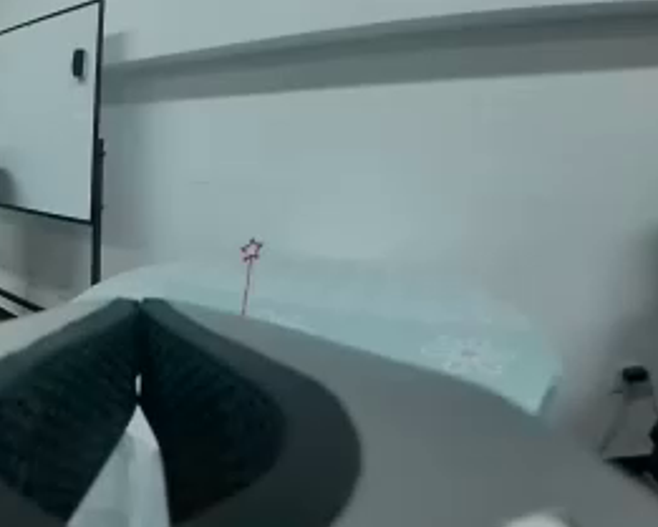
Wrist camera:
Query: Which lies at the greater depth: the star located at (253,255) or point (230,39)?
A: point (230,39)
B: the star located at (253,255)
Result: A: point (230,39)
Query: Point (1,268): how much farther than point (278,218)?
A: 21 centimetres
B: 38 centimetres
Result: B: 38 centimetres
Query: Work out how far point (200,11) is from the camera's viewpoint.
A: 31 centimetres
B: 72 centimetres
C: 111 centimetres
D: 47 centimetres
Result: C: 111 centimetres
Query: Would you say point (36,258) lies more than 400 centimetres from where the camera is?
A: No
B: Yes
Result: A: No
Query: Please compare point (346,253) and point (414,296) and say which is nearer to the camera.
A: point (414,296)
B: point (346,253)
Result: A: point (414,296)
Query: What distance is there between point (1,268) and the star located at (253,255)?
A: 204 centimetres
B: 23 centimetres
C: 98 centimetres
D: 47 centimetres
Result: A: 204 centimetres
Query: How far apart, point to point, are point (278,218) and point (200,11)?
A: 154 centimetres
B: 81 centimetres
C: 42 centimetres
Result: B: 81 centimetres
